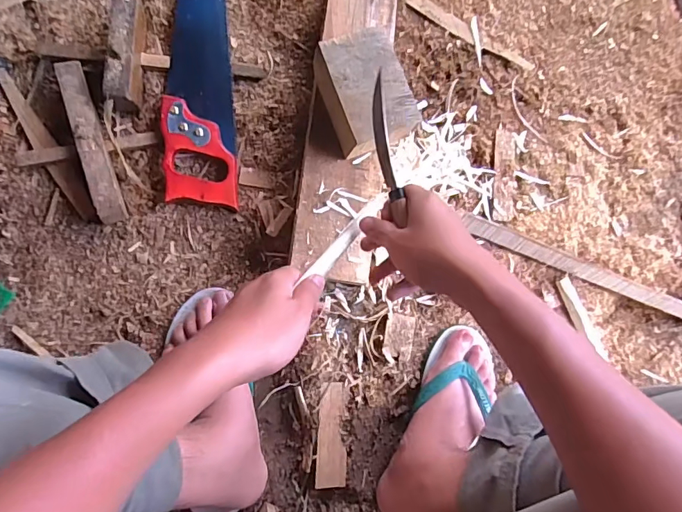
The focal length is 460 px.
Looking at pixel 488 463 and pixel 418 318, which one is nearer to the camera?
pixel 488 463

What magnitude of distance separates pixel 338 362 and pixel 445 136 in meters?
0.332

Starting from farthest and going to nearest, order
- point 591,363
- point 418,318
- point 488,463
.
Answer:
point 418,318, point 488,463, point 591,363

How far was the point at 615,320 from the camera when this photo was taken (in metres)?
0.655

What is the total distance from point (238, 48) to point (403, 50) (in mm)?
222

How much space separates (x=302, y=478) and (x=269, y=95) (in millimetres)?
488

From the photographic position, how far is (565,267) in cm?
60.4

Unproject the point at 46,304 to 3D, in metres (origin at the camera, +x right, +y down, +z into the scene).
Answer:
(-0.356, 0.059, 0.555)

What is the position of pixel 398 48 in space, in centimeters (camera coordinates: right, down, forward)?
(8.0, -28.6, 63.7)

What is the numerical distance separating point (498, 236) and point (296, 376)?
30.9 cm

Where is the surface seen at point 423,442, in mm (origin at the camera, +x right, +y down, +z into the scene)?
(96, 216, 533)

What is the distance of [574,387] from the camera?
281mm

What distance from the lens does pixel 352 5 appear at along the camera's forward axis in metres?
0.572

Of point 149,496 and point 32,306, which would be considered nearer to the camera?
point 149,496

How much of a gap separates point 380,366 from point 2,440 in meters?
0.397

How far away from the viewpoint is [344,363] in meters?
0.589

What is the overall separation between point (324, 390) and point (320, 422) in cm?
3.8

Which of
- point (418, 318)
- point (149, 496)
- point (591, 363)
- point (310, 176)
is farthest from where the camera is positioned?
point (418, 318)

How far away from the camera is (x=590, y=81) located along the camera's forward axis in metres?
0.663

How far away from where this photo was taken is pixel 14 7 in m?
0.577

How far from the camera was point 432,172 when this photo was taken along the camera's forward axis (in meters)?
0.606

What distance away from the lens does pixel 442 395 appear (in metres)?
0.567

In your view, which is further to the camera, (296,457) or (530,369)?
(296,457)
